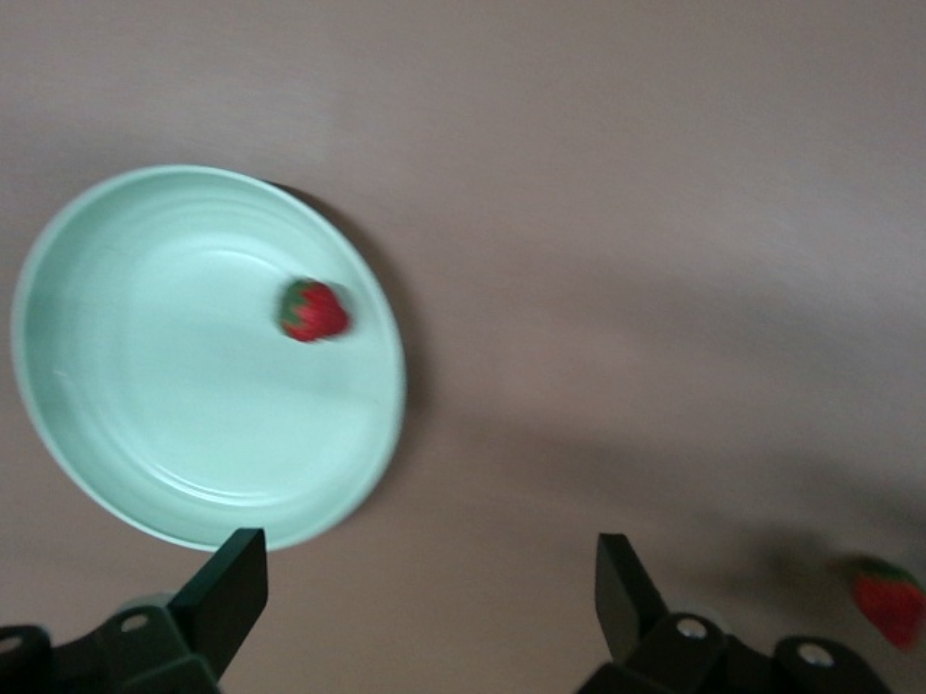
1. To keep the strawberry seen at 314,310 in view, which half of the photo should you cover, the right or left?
right
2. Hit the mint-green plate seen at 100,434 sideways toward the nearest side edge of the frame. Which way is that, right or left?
left
